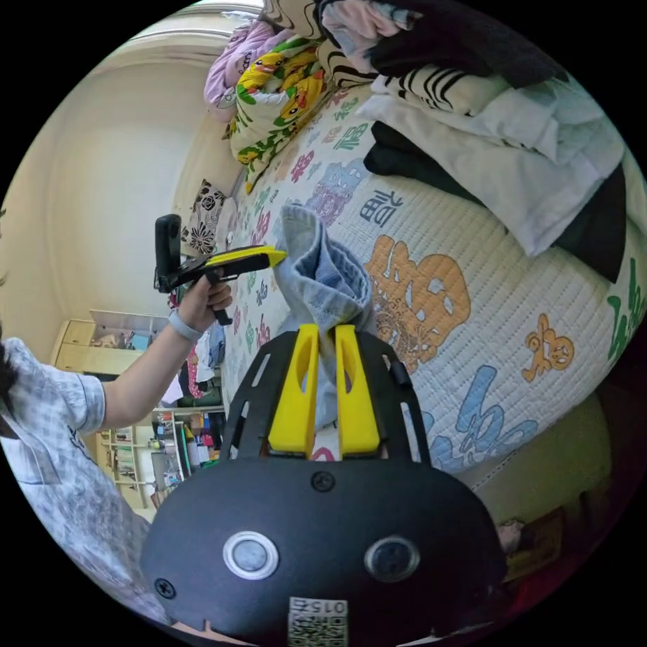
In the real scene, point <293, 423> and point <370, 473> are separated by 3.2 centimeters, point to point.
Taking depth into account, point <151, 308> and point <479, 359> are 305.2 centimeters apart.
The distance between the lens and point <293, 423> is 6.5 centimeters.
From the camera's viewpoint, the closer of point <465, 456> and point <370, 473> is point <370, 473>.
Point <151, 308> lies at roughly 201.4 centimeters from the camera.
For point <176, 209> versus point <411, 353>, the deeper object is point <176, 209>.
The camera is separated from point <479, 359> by 14.4 centimeters.
